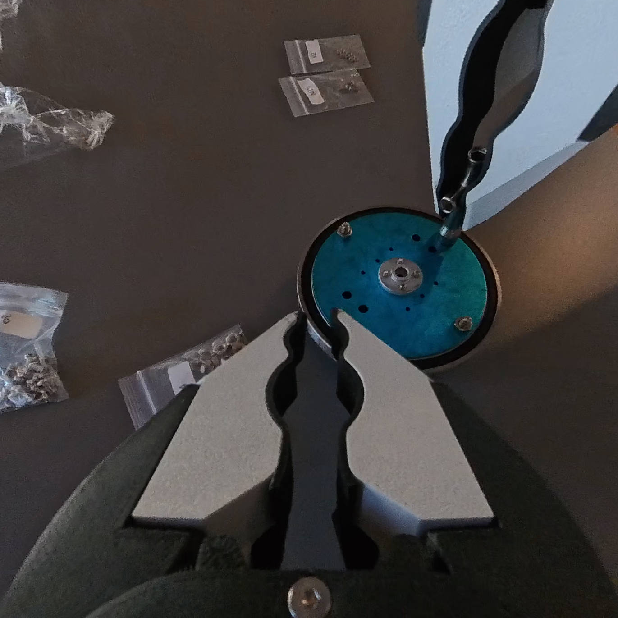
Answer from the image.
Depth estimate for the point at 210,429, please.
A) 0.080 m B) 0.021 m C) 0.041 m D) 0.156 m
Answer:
A)
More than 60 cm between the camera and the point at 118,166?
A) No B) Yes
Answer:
A)
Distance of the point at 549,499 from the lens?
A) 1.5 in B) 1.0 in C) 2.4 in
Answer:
C)
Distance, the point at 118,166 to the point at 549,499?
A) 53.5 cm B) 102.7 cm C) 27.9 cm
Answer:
C)
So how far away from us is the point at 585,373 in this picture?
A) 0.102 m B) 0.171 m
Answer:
B)
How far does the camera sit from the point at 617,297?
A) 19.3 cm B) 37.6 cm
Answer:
A)
